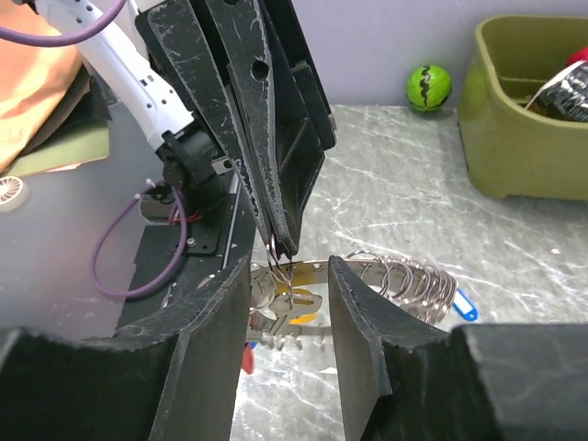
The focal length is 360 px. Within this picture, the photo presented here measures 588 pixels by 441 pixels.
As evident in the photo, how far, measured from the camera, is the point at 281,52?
0.566ft

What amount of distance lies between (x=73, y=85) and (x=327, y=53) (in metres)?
0.513

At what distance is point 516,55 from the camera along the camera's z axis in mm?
617

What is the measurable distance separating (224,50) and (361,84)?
1.987 feet

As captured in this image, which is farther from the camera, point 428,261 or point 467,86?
point 467,86

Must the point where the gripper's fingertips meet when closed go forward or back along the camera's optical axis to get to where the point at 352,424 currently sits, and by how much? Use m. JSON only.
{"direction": "back", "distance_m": 0.064}

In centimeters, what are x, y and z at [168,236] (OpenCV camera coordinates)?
(-19.4, 2.6, 52.9)

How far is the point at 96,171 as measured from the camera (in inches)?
24.26

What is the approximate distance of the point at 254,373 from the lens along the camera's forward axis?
0.421 metres

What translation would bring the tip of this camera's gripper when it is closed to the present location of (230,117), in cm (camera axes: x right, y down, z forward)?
(-2.7, -6.4, 1.3)

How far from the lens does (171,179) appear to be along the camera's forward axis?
0.477 metres

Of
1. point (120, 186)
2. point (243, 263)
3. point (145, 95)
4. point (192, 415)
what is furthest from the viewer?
point (120, 186)

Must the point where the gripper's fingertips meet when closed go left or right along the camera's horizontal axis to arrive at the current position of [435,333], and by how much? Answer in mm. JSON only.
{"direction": "right", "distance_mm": 32}

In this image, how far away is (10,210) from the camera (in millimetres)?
570

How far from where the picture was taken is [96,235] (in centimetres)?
53.8

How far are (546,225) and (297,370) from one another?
1.389ft

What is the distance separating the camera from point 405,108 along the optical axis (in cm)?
70.5

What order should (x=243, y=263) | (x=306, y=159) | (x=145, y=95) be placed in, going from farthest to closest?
(x=145, y=95) > (x=306, y=159) > (x=243, y=263)

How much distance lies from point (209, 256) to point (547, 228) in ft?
1.636

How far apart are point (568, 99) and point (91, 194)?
27.99 inches

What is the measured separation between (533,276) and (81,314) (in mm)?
604

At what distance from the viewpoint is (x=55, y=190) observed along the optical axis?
0.594m

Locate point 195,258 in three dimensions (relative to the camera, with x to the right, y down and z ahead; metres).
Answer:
(-0.150, 0.057, 0.511)

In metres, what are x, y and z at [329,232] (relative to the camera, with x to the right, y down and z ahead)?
(0.042, 0.021, 0.536)

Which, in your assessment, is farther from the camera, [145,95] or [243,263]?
[145,95]

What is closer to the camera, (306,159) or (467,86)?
(306,159)

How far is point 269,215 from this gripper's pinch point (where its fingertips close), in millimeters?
22
